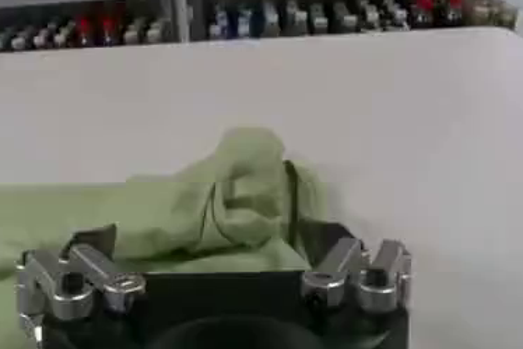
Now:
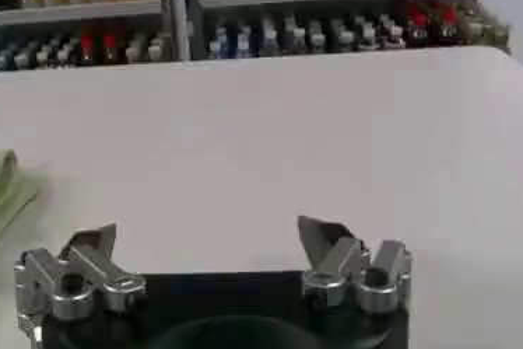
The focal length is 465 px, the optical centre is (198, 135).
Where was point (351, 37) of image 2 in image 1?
[354, 20]
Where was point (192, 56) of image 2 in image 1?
[192, 39]
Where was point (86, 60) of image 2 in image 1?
[83, 43]
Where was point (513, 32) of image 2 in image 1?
[521, 16]
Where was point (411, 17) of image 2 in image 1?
[416, 0]
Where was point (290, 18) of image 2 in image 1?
[291, 1]
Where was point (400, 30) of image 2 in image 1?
[404, 13]
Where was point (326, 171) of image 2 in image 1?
[331, 158]
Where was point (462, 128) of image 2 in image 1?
[472, 113]
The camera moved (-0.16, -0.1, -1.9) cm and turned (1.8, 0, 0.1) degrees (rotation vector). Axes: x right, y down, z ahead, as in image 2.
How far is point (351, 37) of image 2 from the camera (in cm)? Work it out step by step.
Same point in image 1: (354, 20)
Lens distortion: small
With the camera's turn undone = (354, 20) rotated by (-1.8, 0, -0.1) degrees = (353, 35)
Shift in x = 353 − 351 = 2 px, too small to triangulate
Depth ≈ 131.9 cm
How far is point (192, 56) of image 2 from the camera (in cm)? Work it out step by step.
Same point in image 1: (192, 39)
Lens distortion: small
With the camera's turn undone = (192, 39) rotated by (-1.8, 0, -0.1) degrees = (192, 54)
Shift in y = 54 − 56 = -2 px, too small to triangulate
Depth ≈ 134.7 cm
